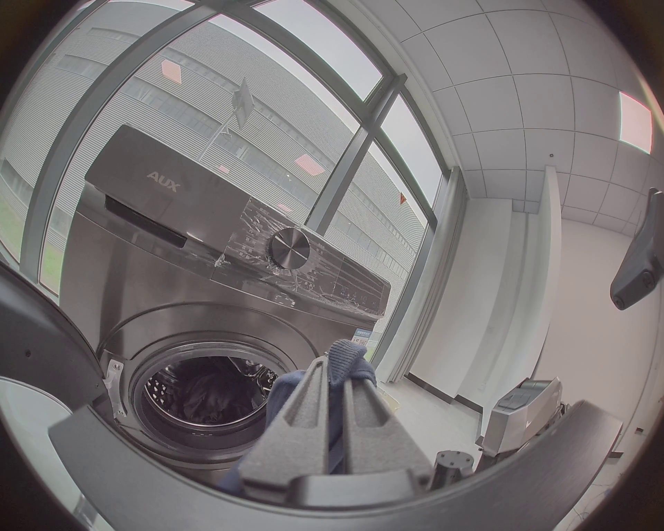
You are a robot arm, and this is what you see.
Q: i need the depth for the surface at (283, 129)
A: Roughly 0.91 m from the viewpoint.
Q: How far does the camera sit from the surface at (491, 285)?
A: Depth: 1.84 m.
Q: what is distance of the surface at (238, 240) to the camera
A: 0.21 m or so.
